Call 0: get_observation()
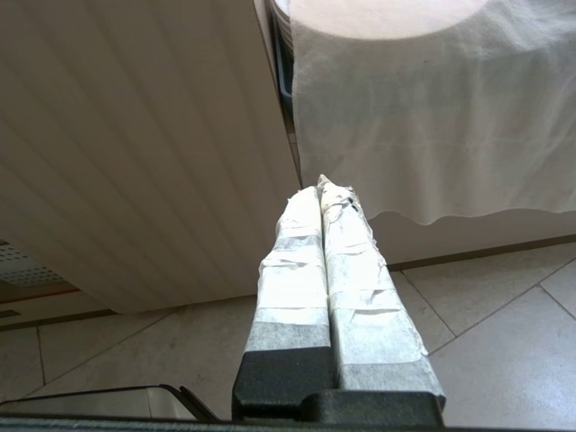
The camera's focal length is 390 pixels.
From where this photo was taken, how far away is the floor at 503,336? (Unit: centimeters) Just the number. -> 65.8
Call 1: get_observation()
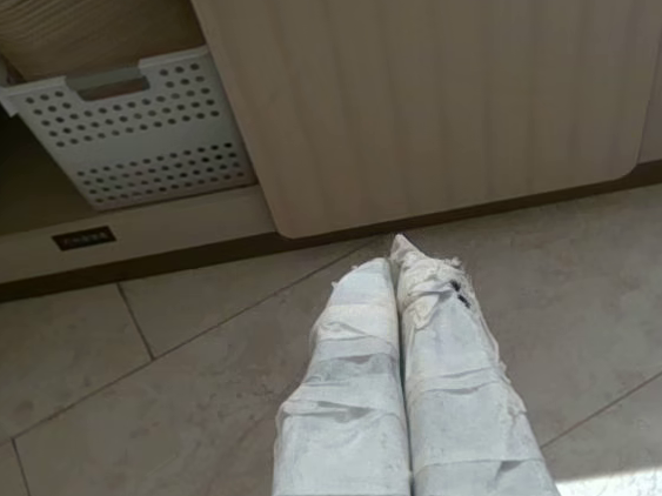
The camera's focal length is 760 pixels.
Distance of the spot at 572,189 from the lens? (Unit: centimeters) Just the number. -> 92.6
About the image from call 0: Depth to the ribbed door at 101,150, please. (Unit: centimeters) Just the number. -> 40.3
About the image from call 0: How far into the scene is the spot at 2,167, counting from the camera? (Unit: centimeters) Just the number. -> 41.0
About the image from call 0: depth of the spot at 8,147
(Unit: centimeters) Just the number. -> 38.7
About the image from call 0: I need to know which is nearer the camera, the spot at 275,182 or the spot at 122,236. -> spot at 275,182
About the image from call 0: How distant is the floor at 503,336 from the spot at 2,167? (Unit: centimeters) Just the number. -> 76.4
